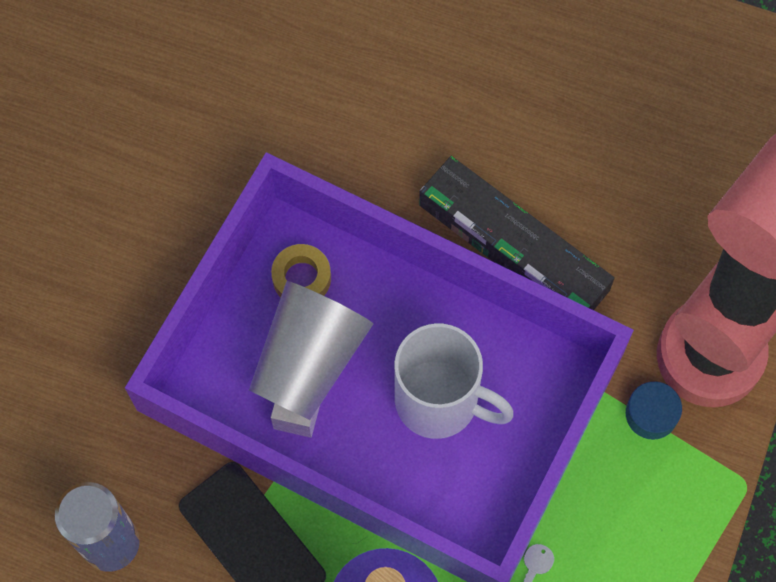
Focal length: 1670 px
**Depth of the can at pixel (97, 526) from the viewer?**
roughly 4.6 feet

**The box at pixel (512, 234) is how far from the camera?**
roughly 5.2 feet

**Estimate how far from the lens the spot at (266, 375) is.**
roughly 4.8 feet

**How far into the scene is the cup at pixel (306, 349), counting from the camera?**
roughly 4.8 feet

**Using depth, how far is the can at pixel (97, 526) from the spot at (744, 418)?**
roughly 2.0 feet

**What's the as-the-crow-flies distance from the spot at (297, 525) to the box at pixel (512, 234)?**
roughly 1.1 feet

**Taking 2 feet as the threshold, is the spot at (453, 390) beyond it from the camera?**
yes

